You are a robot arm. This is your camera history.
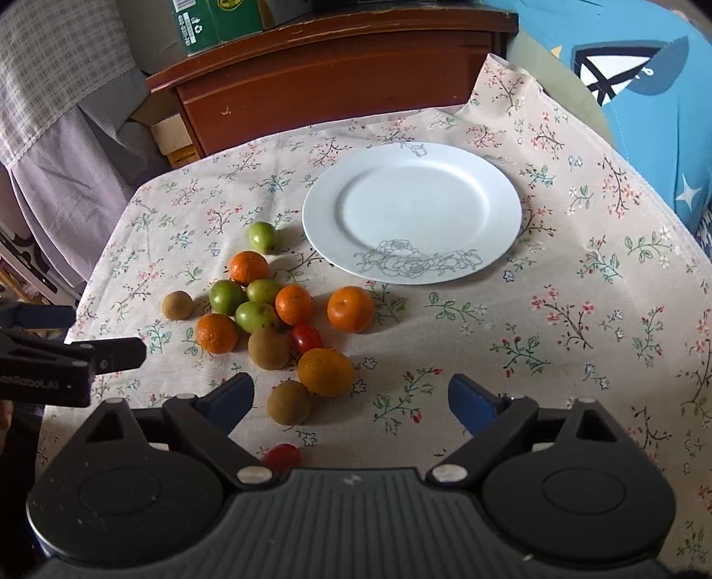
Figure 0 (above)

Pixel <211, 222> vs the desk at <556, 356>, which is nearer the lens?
the desk at <556, 356>
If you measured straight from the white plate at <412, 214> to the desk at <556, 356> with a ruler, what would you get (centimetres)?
17.8 centimeters
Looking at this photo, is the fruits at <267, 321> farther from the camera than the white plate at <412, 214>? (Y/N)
N
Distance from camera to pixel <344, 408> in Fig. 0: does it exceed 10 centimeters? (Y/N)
Y
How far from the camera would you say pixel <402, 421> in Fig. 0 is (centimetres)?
19.4 centimeters
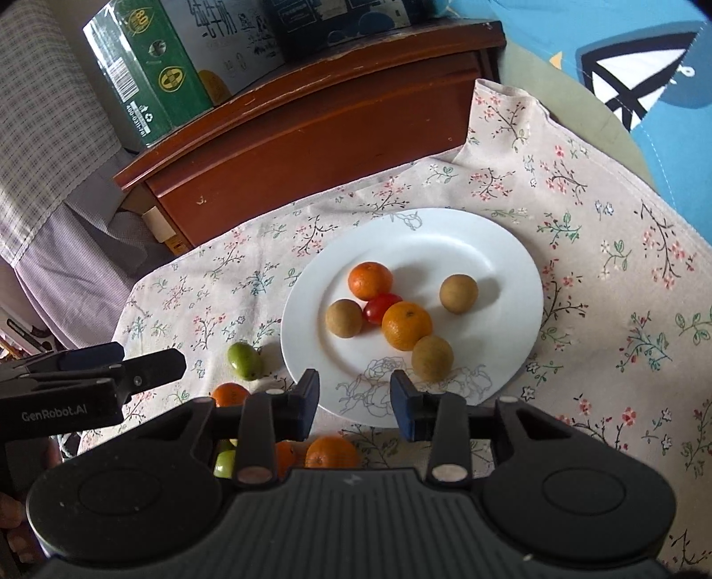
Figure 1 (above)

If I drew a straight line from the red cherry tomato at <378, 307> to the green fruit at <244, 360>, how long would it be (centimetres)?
11.4 centimeters
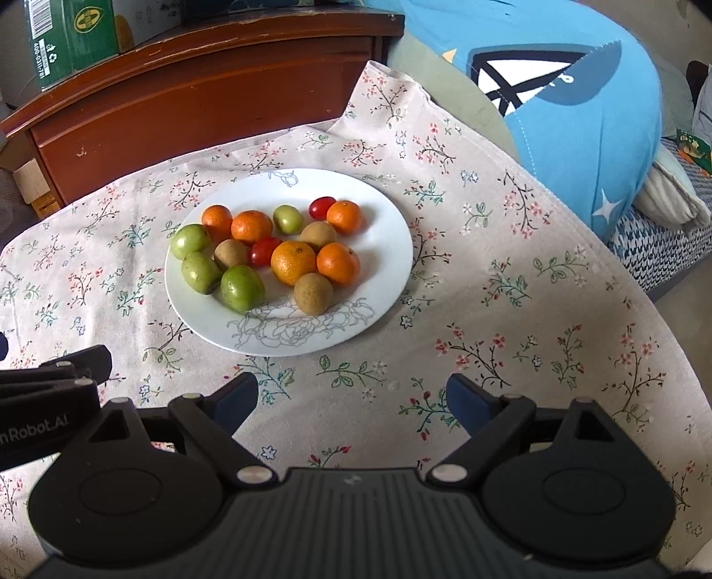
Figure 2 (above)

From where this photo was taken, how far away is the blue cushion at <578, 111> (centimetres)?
14.9 centimeters
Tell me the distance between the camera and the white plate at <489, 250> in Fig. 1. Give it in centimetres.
25.1 centimeters
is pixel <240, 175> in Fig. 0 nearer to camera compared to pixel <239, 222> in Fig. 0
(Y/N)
N
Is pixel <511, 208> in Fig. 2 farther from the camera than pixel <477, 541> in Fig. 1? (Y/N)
Y
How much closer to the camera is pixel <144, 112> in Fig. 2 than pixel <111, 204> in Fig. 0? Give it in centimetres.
24.2 centimeters
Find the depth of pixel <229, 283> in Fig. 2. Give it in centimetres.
21.6 centimeters
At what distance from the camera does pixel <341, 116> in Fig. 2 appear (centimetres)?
38.1 centimeters
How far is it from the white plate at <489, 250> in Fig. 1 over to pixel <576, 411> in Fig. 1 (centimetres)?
14.4 centimeters
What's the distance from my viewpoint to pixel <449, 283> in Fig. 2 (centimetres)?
25.4 centimeters
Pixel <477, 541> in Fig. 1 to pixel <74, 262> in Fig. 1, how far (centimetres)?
71.7 centimeters
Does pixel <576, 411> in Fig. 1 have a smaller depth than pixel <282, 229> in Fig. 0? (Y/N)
Y
